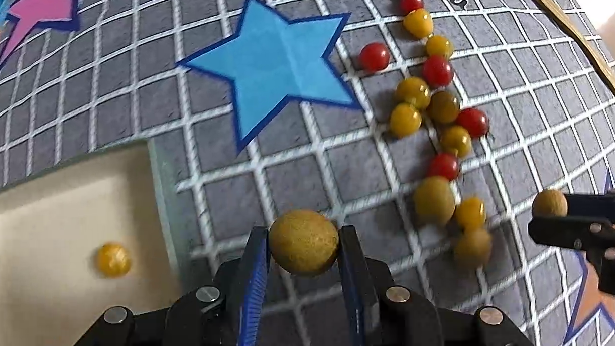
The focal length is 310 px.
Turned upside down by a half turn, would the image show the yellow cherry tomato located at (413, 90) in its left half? yes
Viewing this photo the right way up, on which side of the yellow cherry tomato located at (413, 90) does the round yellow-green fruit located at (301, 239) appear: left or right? left
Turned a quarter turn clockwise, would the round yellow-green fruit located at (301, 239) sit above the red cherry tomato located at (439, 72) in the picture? yes
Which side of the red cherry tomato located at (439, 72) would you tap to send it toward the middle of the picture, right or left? right
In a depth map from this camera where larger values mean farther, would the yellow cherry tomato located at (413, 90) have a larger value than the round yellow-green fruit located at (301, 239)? yes
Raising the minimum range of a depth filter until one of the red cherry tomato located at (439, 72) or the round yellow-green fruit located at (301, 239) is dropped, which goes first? the round yellow-green fruit
